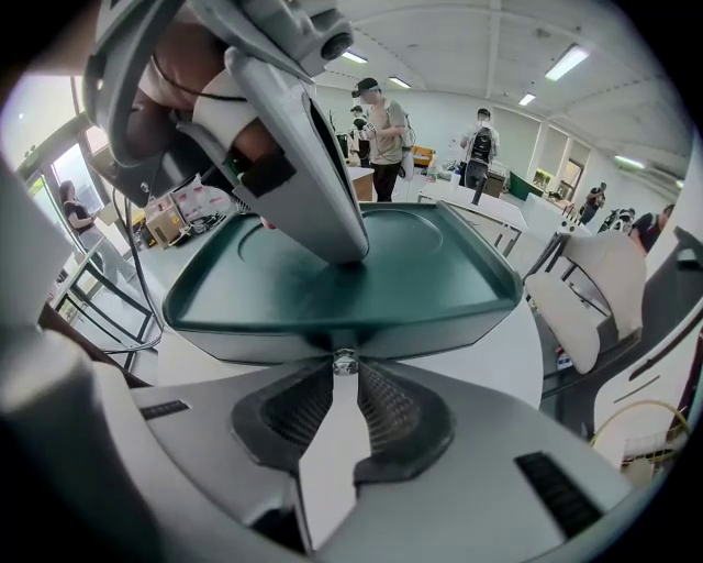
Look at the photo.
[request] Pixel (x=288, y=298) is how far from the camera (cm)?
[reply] 9.7 centimetres
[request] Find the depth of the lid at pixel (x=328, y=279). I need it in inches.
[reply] 4.1 inches
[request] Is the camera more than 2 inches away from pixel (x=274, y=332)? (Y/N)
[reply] Y
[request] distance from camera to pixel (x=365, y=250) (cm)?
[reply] 10.0 centimetres
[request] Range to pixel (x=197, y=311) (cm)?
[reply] 9.9 centimetres
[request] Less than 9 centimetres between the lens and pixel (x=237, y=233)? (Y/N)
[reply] N
